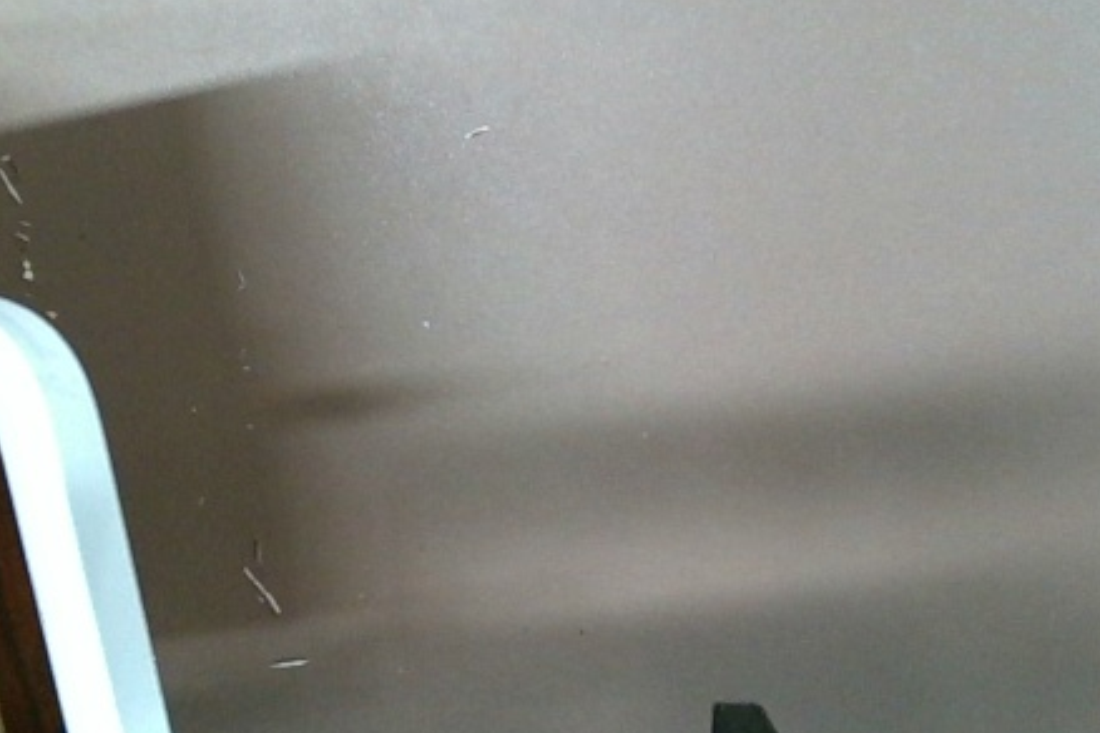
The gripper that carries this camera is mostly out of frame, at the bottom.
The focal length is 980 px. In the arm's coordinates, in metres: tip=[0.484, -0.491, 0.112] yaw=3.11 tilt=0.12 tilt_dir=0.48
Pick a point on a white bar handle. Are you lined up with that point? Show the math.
White bar handle: at (31, 380)
Going straight down, the gripper lands at: (494, 514)
Offset right in the picture ≈ -0.041 m
Offset up in the picture ≈ 0.066 m
Picture right, in the arm's axes = (cos(yaw), sin(yaw)) = (cos(3.11), sin(3.11)) = (-1.000, 0.032)
Picture up, in the arm's axes = (-sin(yaw), cos(yaw)) = (-0.032, -1.000)
Move = offset right · picture right + offset up · picture up = -0.041 · (-1.000, 0.032) + 0.066 · (-0.032, -1.000) = (0.039, -0.067) m
New position = tip + move = (0.484, -0.491) + (0.039, -0.067) = (0.523, -0.558) m
Length of the move = √(0.039² + (-0.067)²) = 0.078 m
Lined up (within 0.02 m)? 0.078 ≥ 0.02, so no
